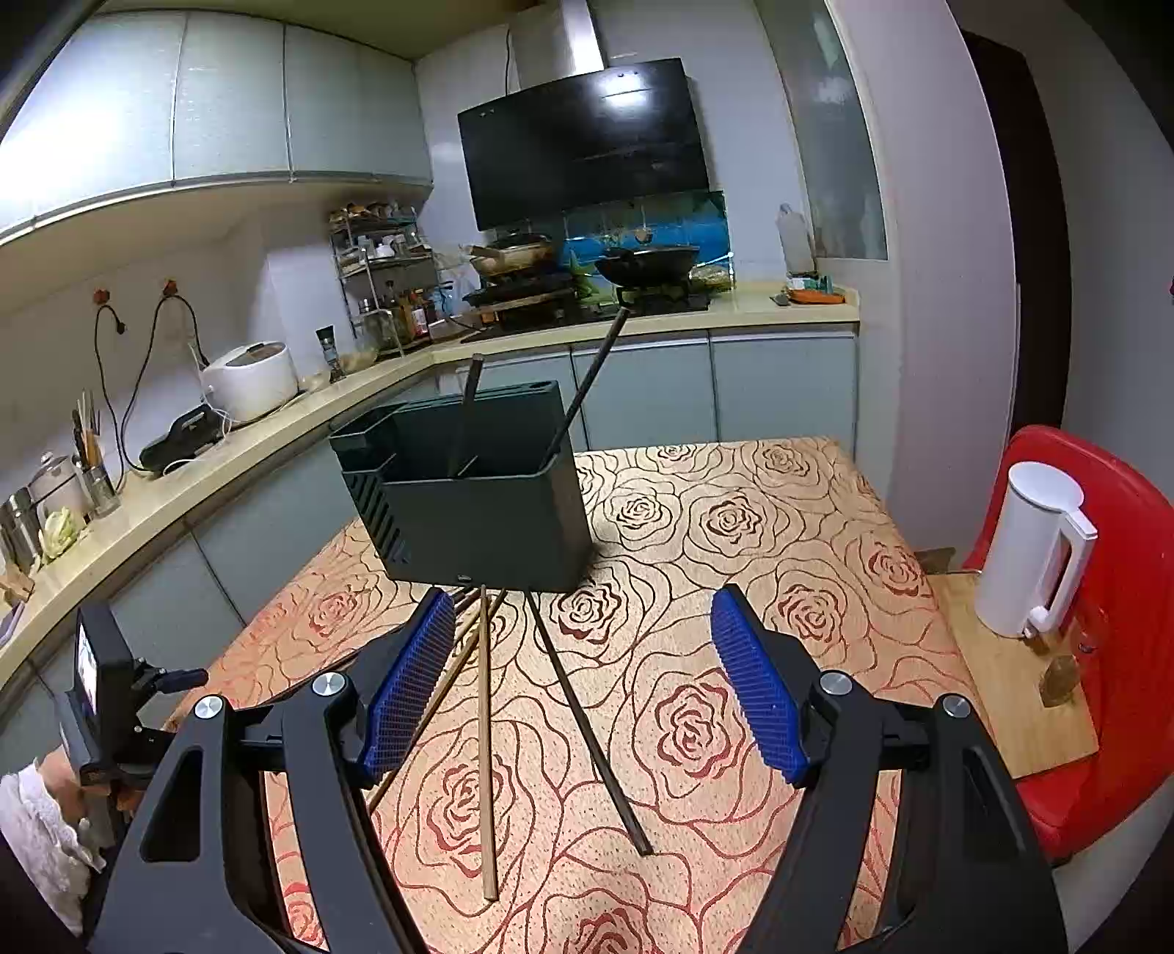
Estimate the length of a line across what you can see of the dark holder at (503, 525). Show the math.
Actual size ≈ 16.6 cm
Opposite edges: (445, 397), (475, 583)
Size in the image = √((475 - 445)² + (583 - 397)²) = 188 px
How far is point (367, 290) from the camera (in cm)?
138.8
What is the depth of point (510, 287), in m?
1.270
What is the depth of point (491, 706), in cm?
27.6
